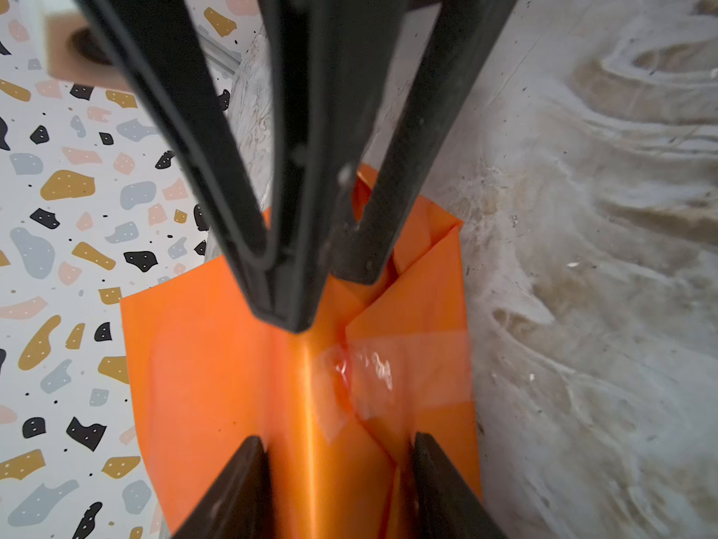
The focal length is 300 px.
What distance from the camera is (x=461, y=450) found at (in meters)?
0.106

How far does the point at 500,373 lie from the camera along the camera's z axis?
0.392 ft

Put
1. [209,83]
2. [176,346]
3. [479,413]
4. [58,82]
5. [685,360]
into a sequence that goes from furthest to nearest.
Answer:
[58,82] → [176,346] → [479,413] → [685,360] → [209,83]

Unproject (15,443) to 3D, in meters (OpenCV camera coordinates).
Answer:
(-0.402, 0.189, 0.323)

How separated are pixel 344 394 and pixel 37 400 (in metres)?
0.492

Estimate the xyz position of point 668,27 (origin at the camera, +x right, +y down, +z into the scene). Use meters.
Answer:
(0.105, -0.077, 0.111)

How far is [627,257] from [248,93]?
0.542 meters

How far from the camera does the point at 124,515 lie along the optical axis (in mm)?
371

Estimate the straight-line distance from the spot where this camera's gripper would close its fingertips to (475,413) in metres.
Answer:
0.059

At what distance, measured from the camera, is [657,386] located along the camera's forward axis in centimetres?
9.0

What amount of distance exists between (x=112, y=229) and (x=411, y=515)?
0.545 m

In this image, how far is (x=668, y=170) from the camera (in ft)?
0.333

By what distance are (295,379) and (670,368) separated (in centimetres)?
10.5

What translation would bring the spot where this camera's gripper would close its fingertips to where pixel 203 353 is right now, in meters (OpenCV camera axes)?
(-0.065, -0.019, 0.036)

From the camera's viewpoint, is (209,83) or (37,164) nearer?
(209,83)

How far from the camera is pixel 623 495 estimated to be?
0.089 metres

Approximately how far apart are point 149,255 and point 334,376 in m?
0.516

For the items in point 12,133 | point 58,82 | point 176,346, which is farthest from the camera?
point 58,82

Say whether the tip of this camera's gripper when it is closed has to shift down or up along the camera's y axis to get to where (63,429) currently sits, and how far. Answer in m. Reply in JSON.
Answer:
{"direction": "down", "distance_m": 0.134}

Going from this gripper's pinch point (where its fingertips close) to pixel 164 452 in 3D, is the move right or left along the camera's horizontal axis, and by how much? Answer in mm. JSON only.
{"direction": "left", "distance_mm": 93}

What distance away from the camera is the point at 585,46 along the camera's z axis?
0.129 meters

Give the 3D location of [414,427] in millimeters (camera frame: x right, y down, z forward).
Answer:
(16, 43, 87)

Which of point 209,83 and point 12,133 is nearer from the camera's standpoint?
point 209,83

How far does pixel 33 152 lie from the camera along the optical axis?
1.308ft

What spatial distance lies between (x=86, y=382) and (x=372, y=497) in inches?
19.26

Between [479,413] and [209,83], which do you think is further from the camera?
[479,413]

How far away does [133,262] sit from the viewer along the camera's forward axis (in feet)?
1.474
